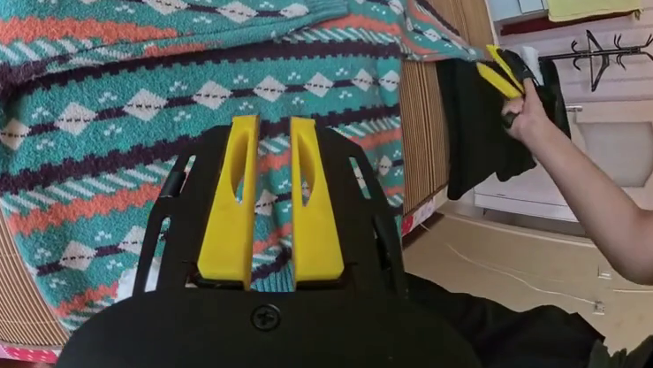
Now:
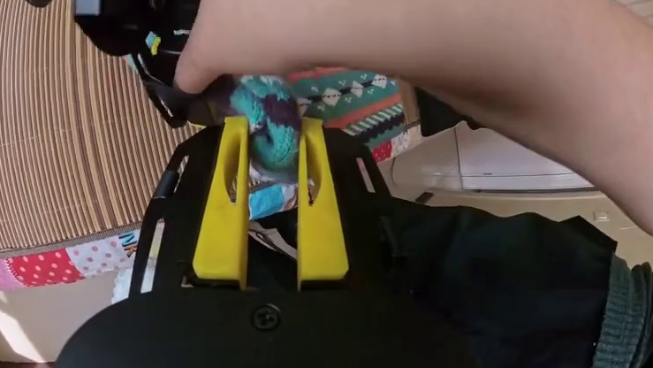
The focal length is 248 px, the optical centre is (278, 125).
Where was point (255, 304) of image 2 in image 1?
on the gripper
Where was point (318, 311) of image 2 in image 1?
on the gripper
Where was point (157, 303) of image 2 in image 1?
on the gripper
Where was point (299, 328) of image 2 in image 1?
on the gripper
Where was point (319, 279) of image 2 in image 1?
on the gripper
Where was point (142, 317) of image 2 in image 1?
on the gripper
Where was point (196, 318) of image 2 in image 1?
on the gripper
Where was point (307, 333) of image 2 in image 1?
on the gripper
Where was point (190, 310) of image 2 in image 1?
on the gripper
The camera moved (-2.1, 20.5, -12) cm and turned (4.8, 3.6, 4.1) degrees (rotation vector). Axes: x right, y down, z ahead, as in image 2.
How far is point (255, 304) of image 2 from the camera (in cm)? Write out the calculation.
Same point in image 1: it moves with the camera, so can't triangulate
Depth by eye ~ 4.9 cm
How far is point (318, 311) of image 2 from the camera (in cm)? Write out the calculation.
Same point in image 1: it moves with the camera, so can't triangulate
Depth by eye ~ 4.7 cm
